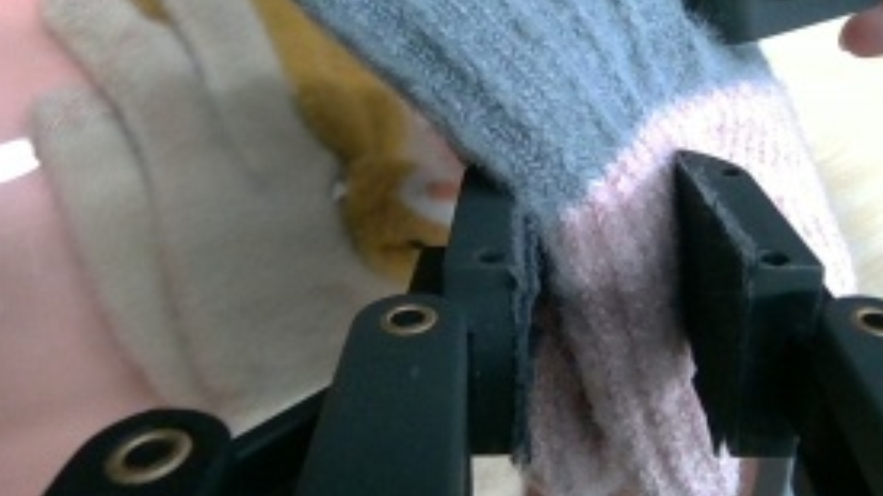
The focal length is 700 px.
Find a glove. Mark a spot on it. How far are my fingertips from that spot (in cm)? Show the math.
Where the fingertips would meet: at (600, 212), depth ≈ 11.4 cm
Glove: at (209, 206), depth ≈ 17.3 cm
Ahead = object depth - fingertip depth = 17.3 - 11.4 = 5.9 cm
Right of the fingertips ≈ -9.3 cm
Down from the fingertips ≈ 0.3 cm
Distance = sqrt(ahead^2 + right^2 + down^2) = sqrt(5.9^2 + (-9.3)^2 + 0.3^2) = 11.0 cm
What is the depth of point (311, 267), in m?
0.18
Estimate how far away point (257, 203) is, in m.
0.18
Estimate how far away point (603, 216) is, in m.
0.09
